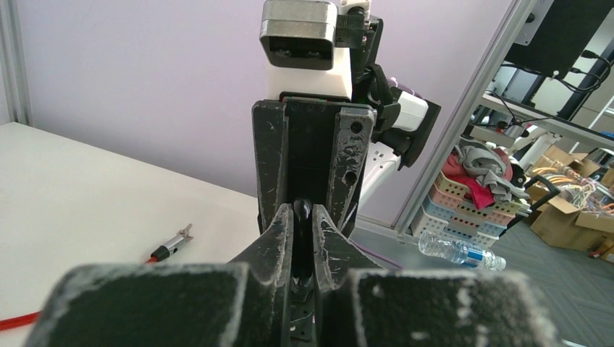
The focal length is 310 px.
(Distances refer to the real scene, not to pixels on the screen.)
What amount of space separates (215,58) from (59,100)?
16.66 inches

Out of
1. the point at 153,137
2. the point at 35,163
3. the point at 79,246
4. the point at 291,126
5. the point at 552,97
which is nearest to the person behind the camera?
the point at 291,126

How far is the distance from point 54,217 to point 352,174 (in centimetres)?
59.4

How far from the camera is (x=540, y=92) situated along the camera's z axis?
160.68 inches

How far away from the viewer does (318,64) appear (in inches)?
7.42

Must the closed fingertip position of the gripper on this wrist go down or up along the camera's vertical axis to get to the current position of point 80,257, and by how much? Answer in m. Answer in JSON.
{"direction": "down", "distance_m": 0.116}

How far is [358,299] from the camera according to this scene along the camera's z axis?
38 millimetres

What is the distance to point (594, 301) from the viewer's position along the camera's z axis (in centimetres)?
229.5

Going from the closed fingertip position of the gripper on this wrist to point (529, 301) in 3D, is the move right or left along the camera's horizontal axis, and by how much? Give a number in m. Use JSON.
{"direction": "right", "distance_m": 0.025}

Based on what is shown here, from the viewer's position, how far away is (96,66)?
2.381 ft

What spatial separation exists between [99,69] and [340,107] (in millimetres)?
769

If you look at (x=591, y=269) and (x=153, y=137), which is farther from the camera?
(x=591, y=269)

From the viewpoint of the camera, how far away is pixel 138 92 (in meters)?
0.746

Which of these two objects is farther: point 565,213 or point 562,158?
point 562,158

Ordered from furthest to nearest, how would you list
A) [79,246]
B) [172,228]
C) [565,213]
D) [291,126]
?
[565,213]
[172,228]
[79,246]
[291,126]

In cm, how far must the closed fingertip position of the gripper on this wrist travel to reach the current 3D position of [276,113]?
7.3

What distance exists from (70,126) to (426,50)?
88.6 cm

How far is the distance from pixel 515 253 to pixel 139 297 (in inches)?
123.87

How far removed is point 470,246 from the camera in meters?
0.778

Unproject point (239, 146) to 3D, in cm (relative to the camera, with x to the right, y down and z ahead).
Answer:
(-17.7, -7.1, 78.9)

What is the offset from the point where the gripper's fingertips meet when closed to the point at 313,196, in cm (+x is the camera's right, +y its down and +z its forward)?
(0.6, -0.1, 8.2)

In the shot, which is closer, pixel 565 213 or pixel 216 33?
pixel 216 33

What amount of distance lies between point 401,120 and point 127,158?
655 mm

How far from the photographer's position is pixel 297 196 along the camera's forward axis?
0.764 feet

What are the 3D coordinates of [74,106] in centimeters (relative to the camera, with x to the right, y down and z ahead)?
(-58.8, -17.0, 77.2)

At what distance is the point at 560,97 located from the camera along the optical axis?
4.062 meters

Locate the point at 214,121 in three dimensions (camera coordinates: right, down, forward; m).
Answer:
(-0.232, -0.129, 0.765)
